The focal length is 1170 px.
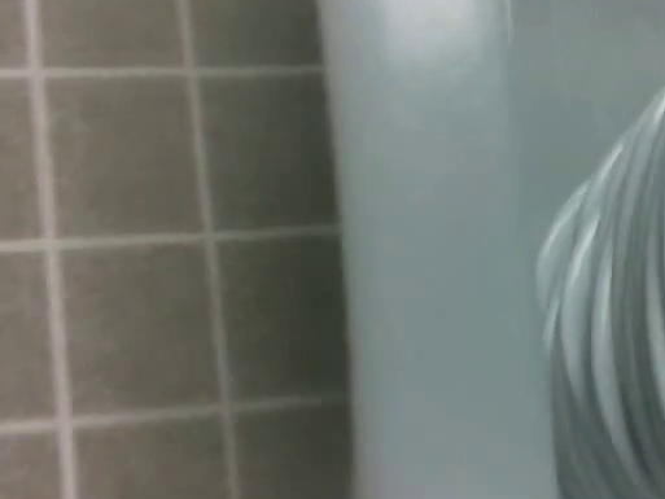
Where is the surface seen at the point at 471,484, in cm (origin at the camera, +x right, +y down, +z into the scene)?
(2.3, 3.9, 19.5)

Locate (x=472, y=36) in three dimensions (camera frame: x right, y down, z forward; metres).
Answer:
(0.025, -0.038, 0.209)

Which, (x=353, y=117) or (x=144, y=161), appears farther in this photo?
(x=144, y=161)

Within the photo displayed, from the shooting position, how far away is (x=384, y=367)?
19.8cm

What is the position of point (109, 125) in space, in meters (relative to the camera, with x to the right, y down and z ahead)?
(-0.058, -0.033, 0.330)

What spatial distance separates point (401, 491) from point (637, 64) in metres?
0.201

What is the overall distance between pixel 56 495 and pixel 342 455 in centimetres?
7.1

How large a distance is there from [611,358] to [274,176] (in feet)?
0.452

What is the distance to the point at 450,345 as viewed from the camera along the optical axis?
0.200m

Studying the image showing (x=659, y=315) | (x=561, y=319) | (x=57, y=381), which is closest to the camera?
(x=659, y=315)

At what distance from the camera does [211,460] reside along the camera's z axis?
315mm

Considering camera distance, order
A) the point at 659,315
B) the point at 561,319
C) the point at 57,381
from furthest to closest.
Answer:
the point at 57,381 > the point at 561,319 > the point at 659,315

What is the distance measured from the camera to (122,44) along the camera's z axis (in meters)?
0.335

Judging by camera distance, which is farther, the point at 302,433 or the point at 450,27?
the point at 302,433

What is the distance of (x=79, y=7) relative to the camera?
337 millimetres

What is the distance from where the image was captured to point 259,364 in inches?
12.62

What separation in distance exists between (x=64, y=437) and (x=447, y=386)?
14.6 cm

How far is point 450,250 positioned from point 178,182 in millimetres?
140

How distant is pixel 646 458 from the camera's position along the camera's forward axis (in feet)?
0.709

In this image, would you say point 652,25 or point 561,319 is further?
point 652,25

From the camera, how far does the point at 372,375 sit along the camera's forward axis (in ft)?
0.649

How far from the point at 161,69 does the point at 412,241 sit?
15.2 centimetres

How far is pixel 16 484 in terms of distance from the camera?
0.311 m
